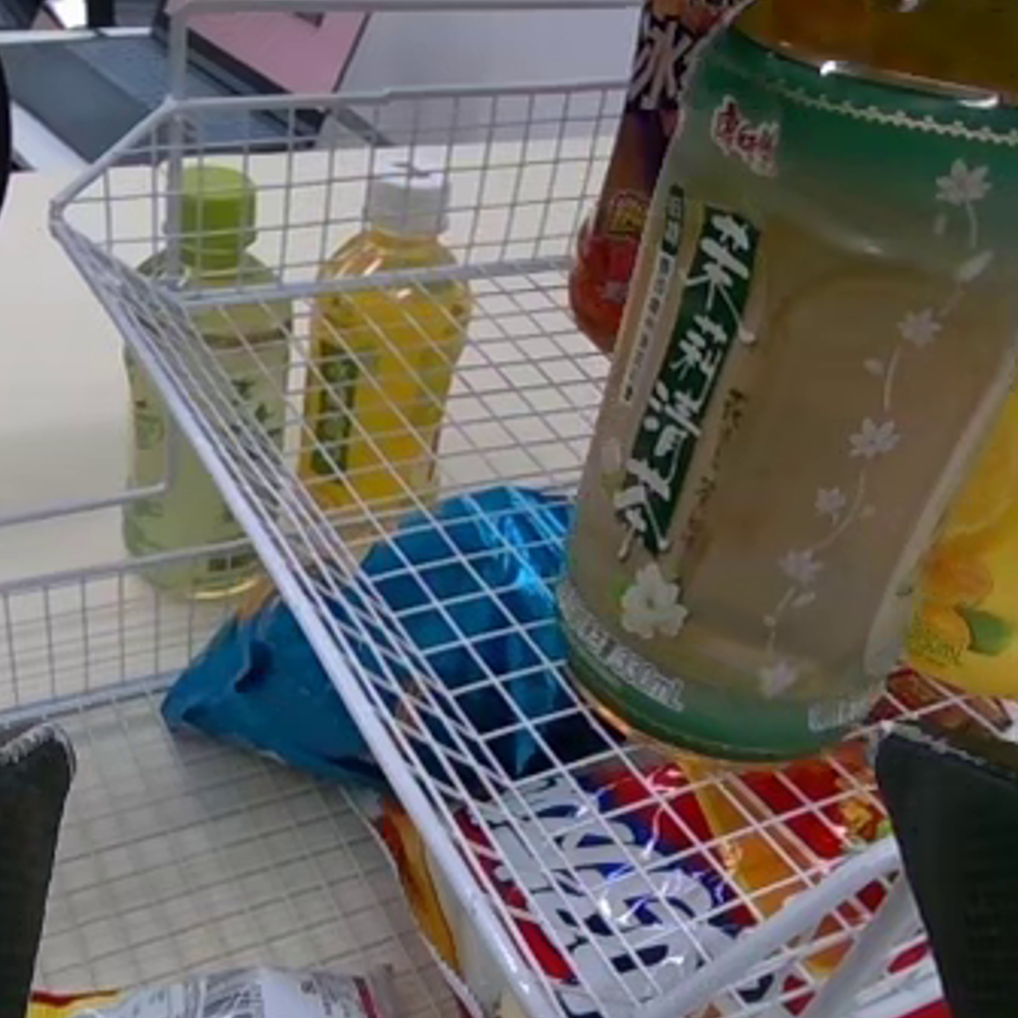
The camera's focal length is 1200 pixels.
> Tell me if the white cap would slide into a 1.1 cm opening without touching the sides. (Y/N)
N
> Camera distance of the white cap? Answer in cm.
39.4 cm
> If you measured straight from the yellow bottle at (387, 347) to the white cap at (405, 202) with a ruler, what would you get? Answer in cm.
4.7 cm
